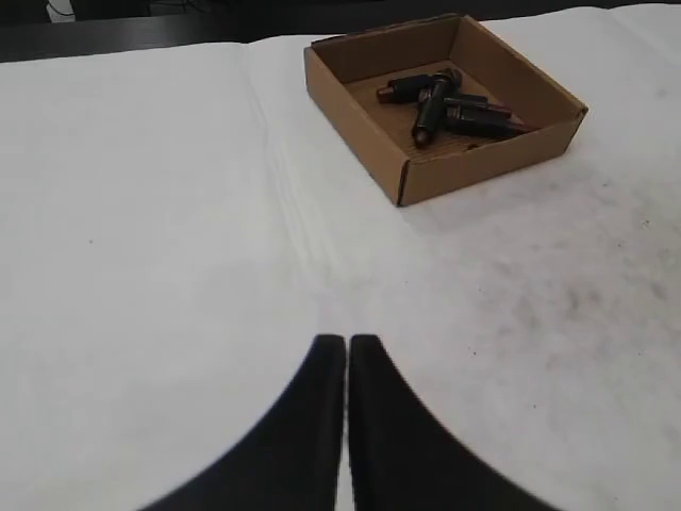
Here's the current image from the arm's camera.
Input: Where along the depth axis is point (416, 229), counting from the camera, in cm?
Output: About 33.5 cm.
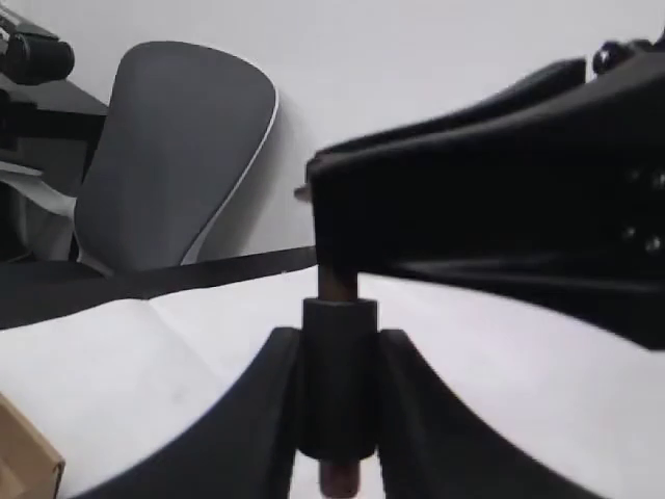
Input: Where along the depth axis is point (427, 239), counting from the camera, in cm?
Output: About 10.1 cm.
